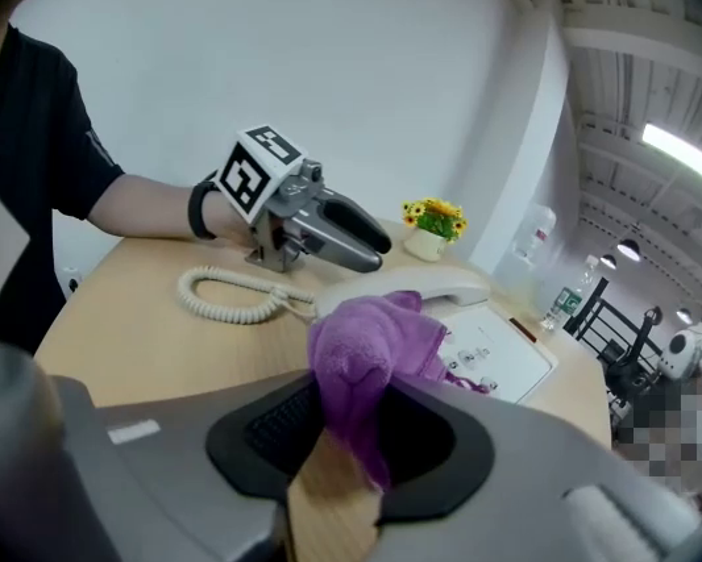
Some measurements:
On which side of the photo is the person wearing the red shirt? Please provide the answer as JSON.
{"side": "left", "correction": "The person's shirt is black, not red."}
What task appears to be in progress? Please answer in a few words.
Wiping a telephone with a cloth.
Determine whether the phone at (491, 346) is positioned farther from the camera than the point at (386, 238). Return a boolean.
False
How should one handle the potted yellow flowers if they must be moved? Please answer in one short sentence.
Grip the pot gently and keep it upright, so that the flowers are not crushed.
